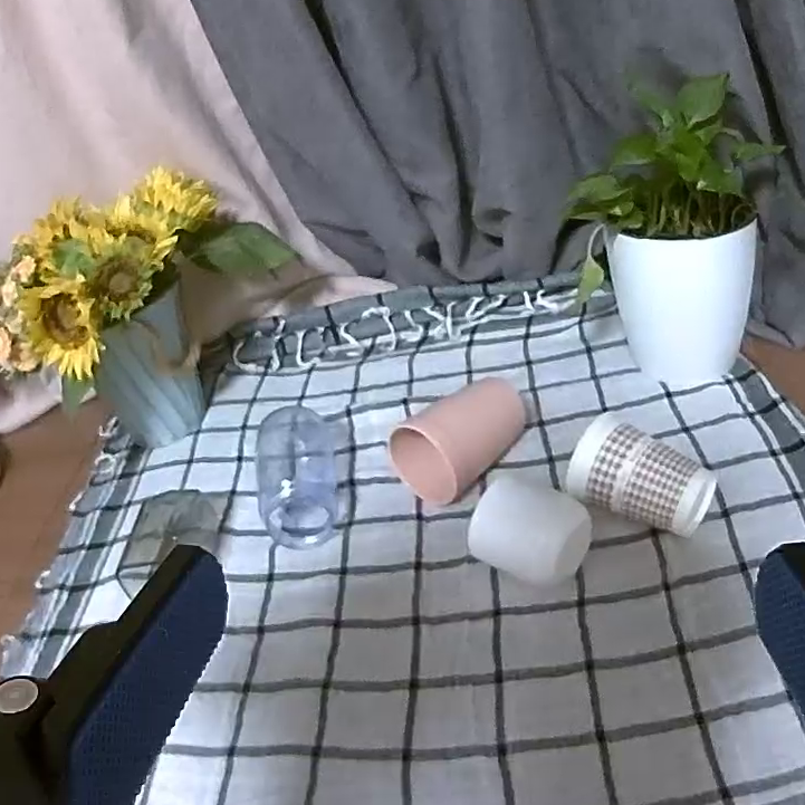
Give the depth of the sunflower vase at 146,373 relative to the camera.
0.628 metres or so.
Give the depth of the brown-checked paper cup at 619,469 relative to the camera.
0.466 metres or so.
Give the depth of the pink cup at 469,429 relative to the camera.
0.533 metres or so.
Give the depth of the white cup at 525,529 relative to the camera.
0.433 metres or so.
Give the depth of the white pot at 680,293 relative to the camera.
0.562 metres or so.
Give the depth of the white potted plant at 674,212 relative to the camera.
0.568 metres or so.
